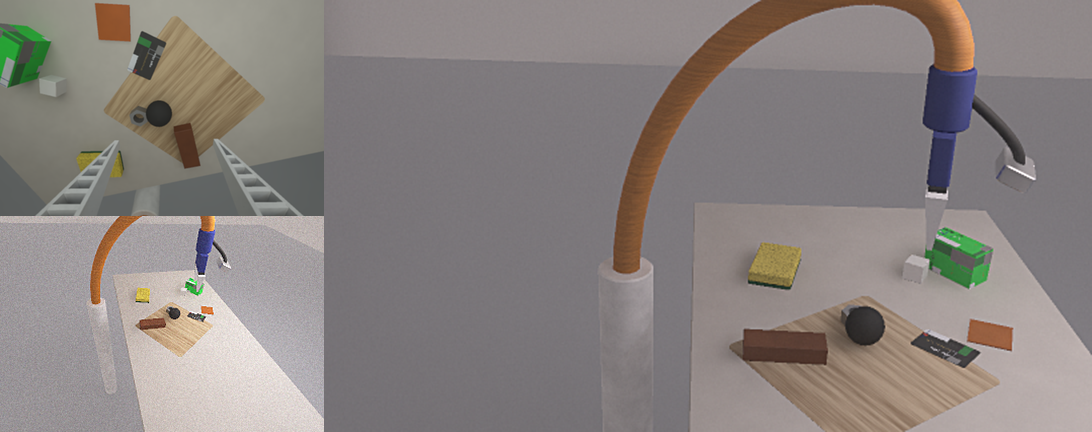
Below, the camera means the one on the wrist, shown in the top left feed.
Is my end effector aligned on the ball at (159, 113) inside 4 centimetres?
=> No
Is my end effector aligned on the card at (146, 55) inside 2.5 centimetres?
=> No
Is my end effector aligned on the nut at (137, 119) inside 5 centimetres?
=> No
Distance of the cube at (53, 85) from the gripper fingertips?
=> ~11.1 inches
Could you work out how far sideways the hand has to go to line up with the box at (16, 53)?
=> Left 9.6 inches
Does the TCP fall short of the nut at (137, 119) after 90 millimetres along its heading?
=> Yes
